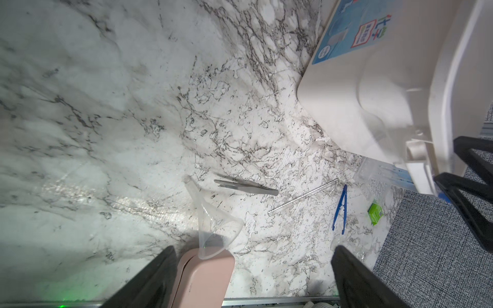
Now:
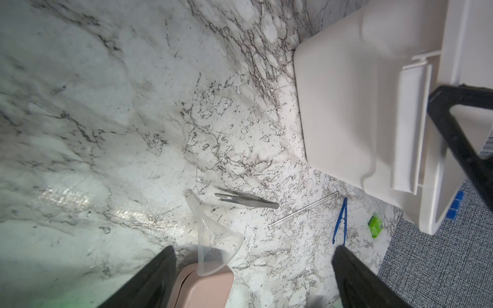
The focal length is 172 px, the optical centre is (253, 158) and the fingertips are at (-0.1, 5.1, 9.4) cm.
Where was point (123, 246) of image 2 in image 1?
[124, 231]
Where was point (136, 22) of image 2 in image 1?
[127, 2]
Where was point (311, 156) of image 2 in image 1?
[311, 143]
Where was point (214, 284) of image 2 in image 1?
[215, 268]
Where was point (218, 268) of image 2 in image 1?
[218, 251]
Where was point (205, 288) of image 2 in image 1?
[206, 272]
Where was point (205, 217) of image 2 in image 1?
[205, 203]
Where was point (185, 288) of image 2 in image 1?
[187, 271]
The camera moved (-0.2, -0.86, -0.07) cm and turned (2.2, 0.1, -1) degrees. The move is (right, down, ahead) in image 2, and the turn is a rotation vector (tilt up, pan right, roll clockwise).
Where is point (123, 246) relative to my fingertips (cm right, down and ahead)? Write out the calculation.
In image 1: (124, 231)
Lens distortion: small
Corrected for the turn = (124, 231) rotated by (-2.2, -0.1, 1) degrees = (120, 237)
Parallax in y = 237 − 246 = -9 px, too small to triangulate
Depth ≈ 17.9 cm
Right of the camera ≈ -13.6 cm
Down from the camera ≈ 8.6 cm
From the fingertips = (right, down, depth) − fingertips = (-13.6, 8.6, 17.9) − (-0.1, 5.1, 9.4) = (-13.5, 3.5, 8.5) cm
Between the fingers? no
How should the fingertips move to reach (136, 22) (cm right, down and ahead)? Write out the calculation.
In image 1: (127, 2)
Lens distortion: small, but non-square pixels can throw off triangulation
Depth ≈ 15.3 cm
Right of the camera ≈ -10.5 cm
Down from the camera ≈ -11.3 cm
From the fingertips = (right, down, depth) − fingertips = (-10.5, -11.3, 15.3) − (-0.1, 5.1, 9.4) = (-10.4, -16.4, 5.9) cm
Between the fingers? no
